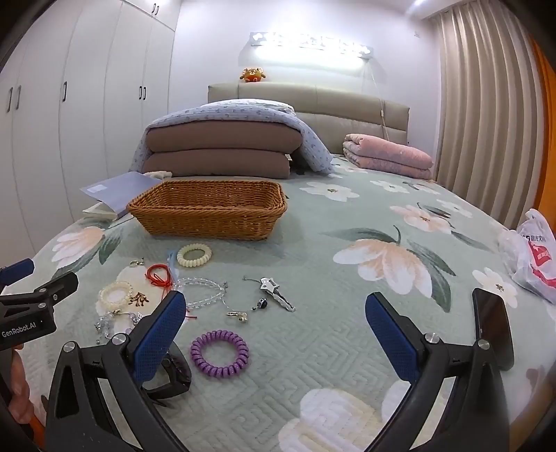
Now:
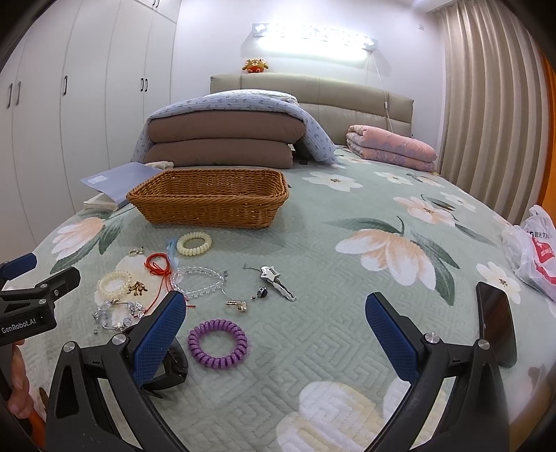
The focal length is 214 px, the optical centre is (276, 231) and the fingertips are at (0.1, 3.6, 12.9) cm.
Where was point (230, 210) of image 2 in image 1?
[230, 222]
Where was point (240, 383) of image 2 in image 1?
[243, 391]
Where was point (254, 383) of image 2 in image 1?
[256, 391]
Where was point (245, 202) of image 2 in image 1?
[244, 215]
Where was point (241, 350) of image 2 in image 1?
[243, 359]
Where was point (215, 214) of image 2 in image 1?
[215, 225]
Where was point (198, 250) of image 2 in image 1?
[198, 261]
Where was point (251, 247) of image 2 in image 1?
[250, 258]
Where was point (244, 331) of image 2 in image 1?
[245, 341]
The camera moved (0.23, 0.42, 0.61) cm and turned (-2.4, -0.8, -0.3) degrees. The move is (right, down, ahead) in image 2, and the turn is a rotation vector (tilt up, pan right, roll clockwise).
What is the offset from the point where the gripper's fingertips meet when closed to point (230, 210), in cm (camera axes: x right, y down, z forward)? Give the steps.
In image 1: (230, 222)
Lens distortion: small
Without the rotation = (230, 222) rotated by (2.4, 0.8, 0.3) degrees = (233, 213)
Disparity in x = 233 - 230 = 3 px, too small to triangulate
Depth ~ 32.9 cm
Right of the camera ~ -7.2 cm
Down from the camera ~ -3.4 cm
Offset = (right, down, depth) - fingertips = (-7.2, -3.4, 32.9) - (0.1, 3.6, 12.9) = (-7.3, -7.0, 20.0) cm
Would closing now pinch that exact spot? no
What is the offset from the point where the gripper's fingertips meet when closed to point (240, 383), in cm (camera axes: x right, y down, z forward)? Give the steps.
In image 1: (243, 391)
Lens distortion: too large to triangulate
Depth ~ 14.2 cm
Right of the camera ~ -3.0 cm
Down from the camera ~ 12.5 cm
Offset = (right, down, depth) - fingertips = (-3.0, 12.5, 14.2) - (0.1, 3.6, 12.9) = (-3.1, 8.9, 1.3) cm
Would closing now pinch that exact spot? no
